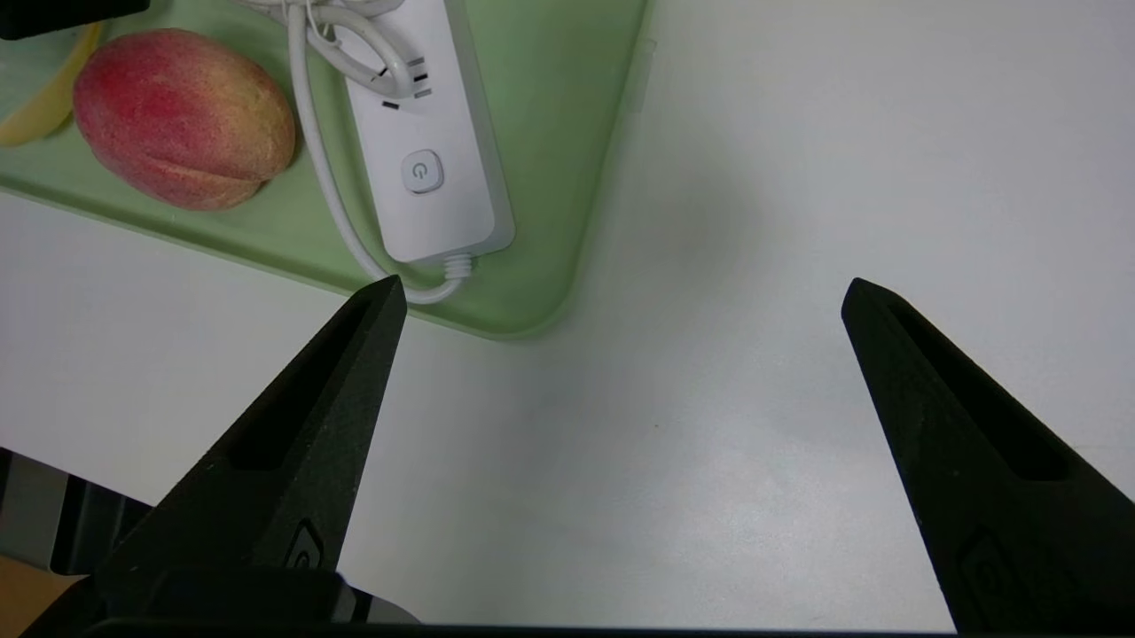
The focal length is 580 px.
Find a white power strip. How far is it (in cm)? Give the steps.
Location: (439, 191)
Endpoints: (362, 145), (489, 116)
Apparent size = sqrt((489 - 362)^2 + (145 - 116)^2) = 130 px
True size: about 5.3 cm
Distance from the camera = focal length * true size / apparent size = 580 * 5.3 / 130 = 23.6 cm
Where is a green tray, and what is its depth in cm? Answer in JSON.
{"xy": [553, 42], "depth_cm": 24.8}
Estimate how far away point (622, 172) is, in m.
0.25
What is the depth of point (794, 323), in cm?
23.7
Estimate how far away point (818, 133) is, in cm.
23.2
